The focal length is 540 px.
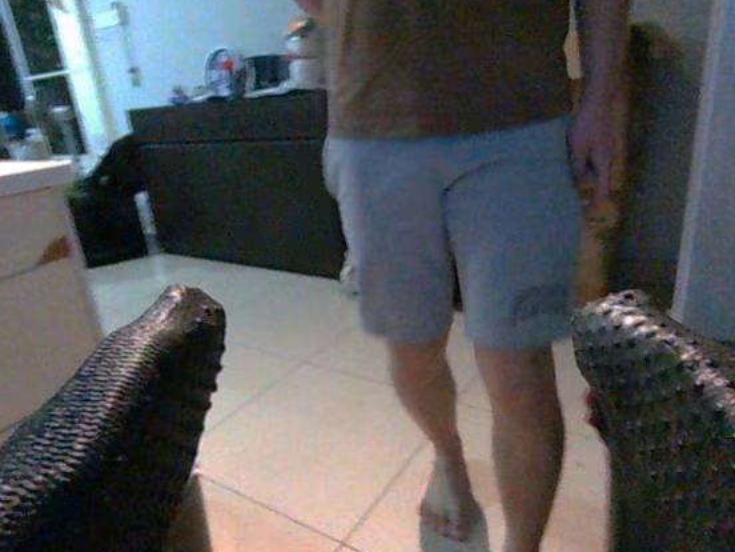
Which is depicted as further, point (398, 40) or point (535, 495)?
point (535, 495)

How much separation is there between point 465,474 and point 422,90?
720mm

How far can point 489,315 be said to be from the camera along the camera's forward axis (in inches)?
28.27

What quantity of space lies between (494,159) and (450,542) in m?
0.745

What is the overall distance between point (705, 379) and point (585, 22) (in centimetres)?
71.5

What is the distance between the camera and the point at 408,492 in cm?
115.1

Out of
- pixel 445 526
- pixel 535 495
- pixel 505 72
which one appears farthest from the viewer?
pixel 445 526

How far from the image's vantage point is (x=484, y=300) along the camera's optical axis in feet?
2.357

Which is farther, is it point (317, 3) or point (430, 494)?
point (430, 494)

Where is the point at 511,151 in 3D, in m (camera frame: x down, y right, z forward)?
(-0.153, 0.176, 0.660)

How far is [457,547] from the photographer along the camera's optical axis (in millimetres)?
1018

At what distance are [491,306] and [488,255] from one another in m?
0.068

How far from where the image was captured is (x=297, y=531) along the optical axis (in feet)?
3.542

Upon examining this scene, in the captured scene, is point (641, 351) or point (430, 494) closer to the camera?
point (641, 351)

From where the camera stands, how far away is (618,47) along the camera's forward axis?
0.660m

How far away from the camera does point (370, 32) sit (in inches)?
26.22

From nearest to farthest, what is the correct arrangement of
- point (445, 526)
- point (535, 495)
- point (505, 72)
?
point (505, 72) < point (535, 495) < point (445, 526)

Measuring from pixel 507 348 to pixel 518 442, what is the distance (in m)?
0.164

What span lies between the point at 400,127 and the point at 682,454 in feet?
2.106

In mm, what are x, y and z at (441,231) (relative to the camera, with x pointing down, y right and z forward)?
(-61, 101, 741)

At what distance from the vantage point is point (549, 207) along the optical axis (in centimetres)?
67.0

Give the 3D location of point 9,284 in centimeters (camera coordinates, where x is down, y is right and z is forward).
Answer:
(1.5, -61.5, 93.2)

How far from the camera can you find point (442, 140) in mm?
673
